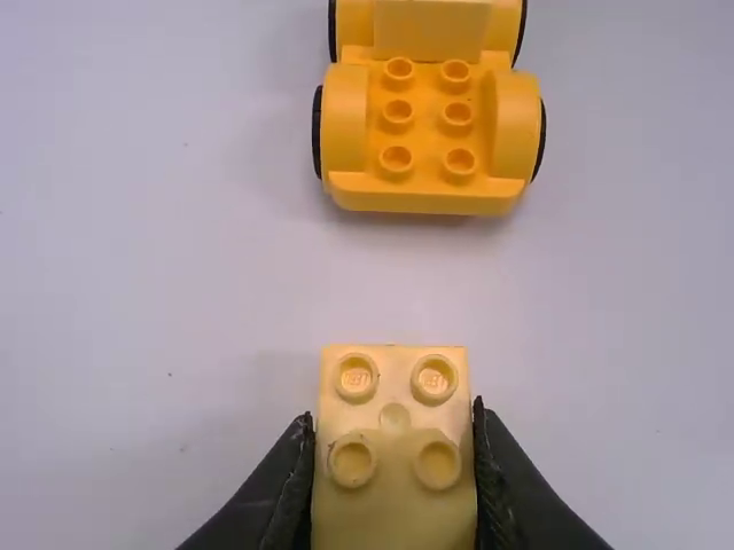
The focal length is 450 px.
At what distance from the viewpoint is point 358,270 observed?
0.126 meters

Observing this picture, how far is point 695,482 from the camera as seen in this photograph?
0.104 meters

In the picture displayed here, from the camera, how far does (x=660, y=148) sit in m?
0.146

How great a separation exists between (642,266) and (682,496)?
60mm

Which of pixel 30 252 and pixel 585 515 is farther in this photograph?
pixel 30 252

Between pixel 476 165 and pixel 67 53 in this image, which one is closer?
pixel 476 165

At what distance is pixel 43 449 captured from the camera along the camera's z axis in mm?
105

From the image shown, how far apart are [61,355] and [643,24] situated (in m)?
0.227

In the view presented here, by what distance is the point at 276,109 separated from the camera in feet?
0.493

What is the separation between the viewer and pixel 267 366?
0.375ft

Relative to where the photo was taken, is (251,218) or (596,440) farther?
(251,218)

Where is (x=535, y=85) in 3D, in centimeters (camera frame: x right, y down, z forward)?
(4.1, -5.0, 11.4)

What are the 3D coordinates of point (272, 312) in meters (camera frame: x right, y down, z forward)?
(-0.028, 0.009, 0.120)

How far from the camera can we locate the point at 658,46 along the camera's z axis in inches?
6.56

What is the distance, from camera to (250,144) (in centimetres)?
14.4

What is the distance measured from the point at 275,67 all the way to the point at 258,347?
4.05 inches

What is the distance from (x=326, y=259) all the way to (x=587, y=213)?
0.262ft
